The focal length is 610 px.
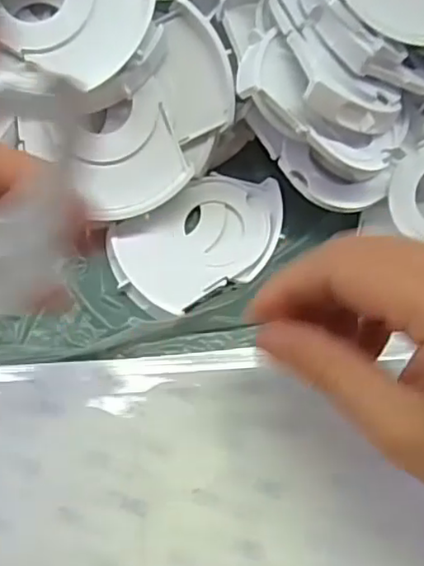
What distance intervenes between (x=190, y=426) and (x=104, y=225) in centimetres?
11.0

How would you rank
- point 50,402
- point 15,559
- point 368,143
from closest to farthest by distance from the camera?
point 15,559 < point 50,402 < point 368,143

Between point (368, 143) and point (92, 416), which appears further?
point (368, 143)

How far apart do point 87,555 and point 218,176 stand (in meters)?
0.196

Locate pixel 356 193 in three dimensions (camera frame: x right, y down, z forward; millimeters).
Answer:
(66, -39, 310)

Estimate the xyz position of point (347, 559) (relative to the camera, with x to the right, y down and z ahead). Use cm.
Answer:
(5.6, 11.5, 24.7)

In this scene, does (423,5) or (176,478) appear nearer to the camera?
(176,478)

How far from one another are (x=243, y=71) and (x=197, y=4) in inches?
1.86

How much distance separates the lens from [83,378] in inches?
10.66

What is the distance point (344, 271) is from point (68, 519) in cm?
15.2

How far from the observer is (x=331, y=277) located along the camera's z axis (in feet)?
0.664

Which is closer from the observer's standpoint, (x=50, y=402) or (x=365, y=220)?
(x=50, y=402)

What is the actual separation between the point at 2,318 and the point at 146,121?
11.5cm

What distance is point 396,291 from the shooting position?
0.190 metres

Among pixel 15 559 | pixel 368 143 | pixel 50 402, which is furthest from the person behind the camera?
pixel 368 143

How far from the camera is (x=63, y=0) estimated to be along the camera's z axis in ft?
0.955

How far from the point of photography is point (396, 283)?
0.620 ft

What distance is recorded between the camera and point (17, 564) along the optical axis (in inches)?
9.32

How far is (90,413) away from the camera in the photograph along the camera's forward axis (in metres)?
0.265

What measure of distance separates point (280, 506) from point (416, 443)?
0.271ft

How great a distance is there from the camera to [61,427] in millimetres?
262

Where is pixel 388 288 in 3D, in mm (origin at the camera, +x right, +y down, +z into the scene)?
(51, 3, 191)

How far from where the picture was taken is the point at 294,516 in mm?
253
